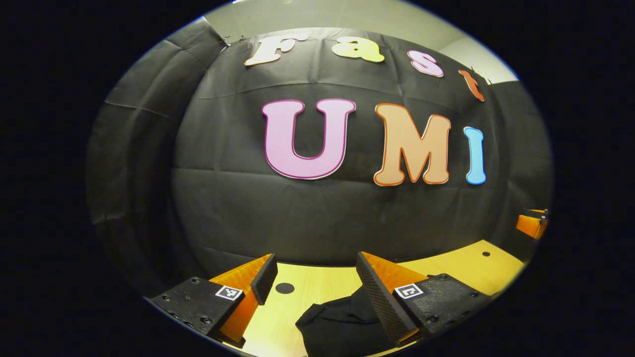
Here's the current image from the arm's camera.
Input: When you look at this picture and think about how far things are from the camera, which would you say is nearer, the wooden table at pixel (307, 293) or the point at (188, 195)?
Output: wooden table at pixel (307, 293)
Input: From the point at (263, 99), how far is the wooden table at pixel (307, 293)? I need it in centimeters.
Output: 71.1
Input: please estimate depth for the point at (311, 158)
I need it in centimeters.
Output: 47.3
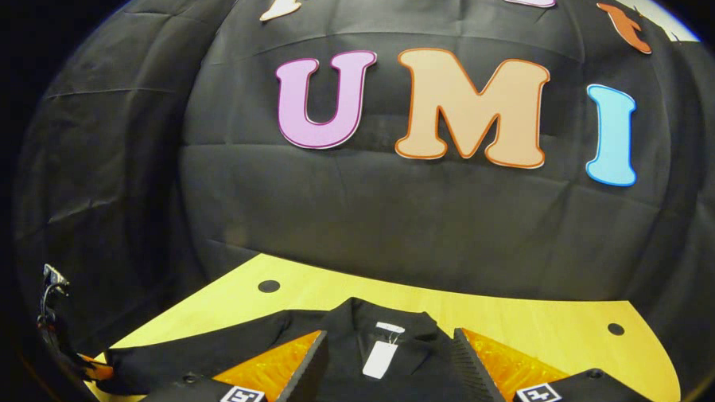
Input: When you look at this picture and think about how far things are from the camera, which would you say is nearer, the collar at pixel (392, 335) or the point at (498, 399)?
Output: point at (498, 399)
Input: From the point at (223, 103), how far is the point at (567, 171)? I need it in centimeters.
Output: 97.9
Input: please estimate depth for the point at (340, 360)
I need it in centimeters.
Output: 32.9
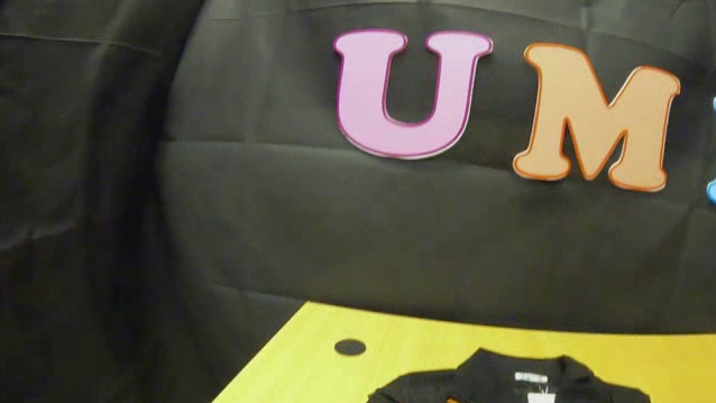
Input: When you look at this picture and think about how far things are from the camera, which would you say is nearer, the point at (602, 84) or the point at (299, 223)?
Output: point at (602, 84)
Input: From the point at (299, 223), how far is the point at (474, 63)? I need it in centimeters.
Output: 50.4
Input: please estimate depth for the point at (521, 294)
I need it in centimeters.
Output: 64.0
